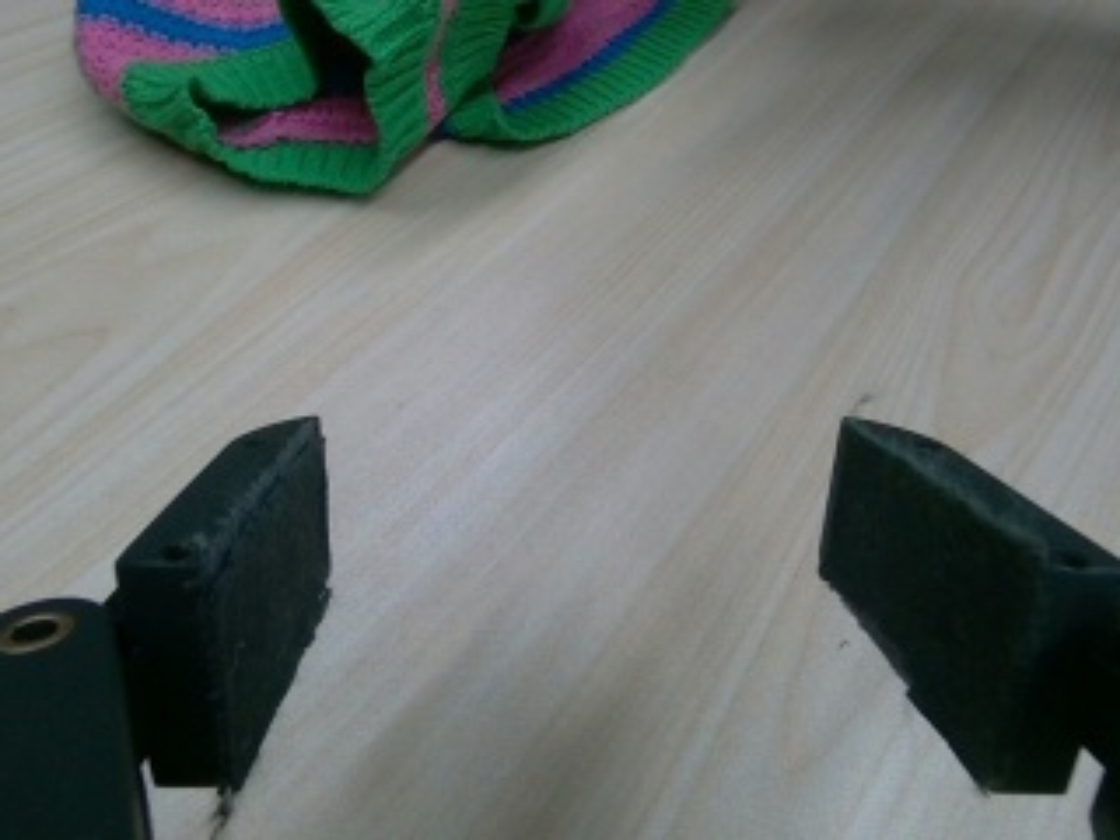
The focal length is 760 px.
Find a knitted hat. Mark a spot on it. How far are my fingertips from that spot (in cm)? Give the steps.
Where the fingertips would meet: at (575, 470), depth ~ 11.4 cm
Knitted hat: at (302, 89), depth ~ 21.8 cm
Ahead = object depth - fingertip depth = 21.8 - 11.4 = 10.4 cm
Right of the fingertips ~ -7.0 cm
Down from the fingertips ~ -10.3 cm
Distance = sqrt(ahead**2 + right**2 + down**2) = sqrt(10.4**2 + (-7.0)**2 + (-10.3)**2) = 16.2 cm
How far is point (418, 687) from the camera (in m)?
0.13
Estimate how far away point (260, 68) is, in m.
0.22
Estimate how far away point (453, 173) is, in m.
0.22
